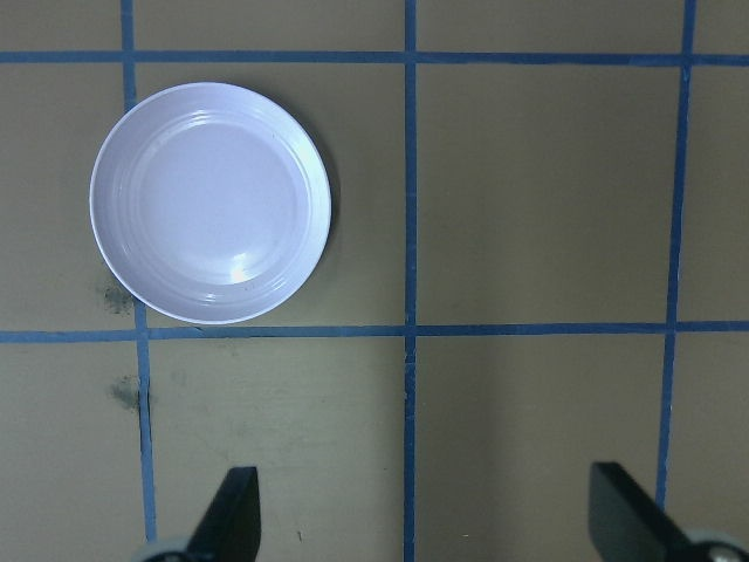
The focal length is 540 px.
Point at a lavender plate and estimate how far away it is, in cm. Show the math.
Location: (211, 198)
Opposite edges: (89, 203), (330, 203)
Apparent size = 330 − 89 = 241 px
Physical size ≈ 19.9 cm
Distance from the camera = focal length × physical size ÷ apparent size = 540 × 19.9 ÷ 241 = 44.6 cm
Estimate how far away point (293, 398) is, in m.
0.49
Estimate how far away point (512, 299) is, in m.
0.49
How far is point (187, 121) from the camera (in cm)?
45.8
